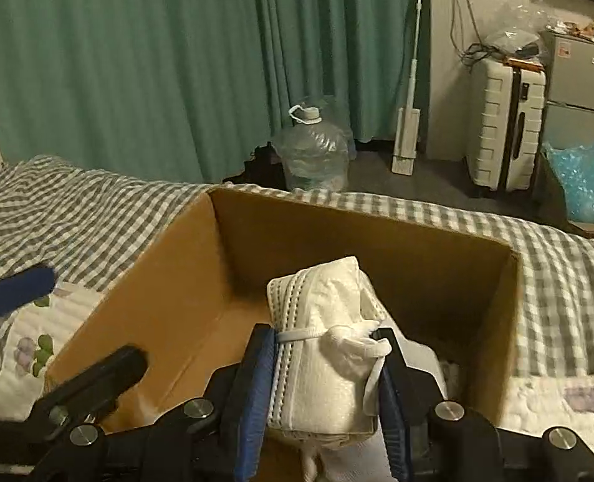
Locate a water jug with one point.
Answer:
(311, 150)

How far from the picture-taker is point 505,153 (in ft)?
4.774

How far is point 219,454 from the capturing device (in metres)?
0.066

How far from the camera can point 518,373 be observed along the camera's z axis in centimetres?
24.5

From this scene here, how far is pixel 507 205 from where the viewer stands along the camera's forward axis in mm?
1559

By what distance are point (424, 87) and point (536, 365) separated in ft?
6.036

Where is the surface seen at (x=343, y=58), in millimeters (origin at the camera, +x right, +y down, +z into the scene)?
(235, -975, 1885)

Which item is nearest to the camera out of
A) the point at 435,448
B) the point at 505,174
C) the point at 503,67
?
the point at 435,448

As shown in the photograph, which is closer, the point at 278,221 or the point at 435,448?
the point at 435,448

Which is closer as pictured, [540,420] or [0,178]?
[540,420]

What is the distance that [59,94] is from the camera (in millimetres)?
879

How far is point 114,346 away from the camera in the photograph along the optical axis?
0.706ft

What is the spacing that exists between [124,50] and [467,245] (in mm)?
1262

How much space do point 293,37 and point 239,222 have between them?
6.351 feet

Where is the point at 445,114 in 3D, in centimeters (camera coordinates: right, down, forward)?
(76.3, -65.8, 181.6)

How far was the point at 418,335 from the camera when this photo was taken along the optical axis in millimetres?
277

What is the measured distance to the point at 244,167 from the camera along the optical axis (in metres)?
1.978

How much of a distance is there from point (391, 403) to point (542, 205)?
5.335 feet
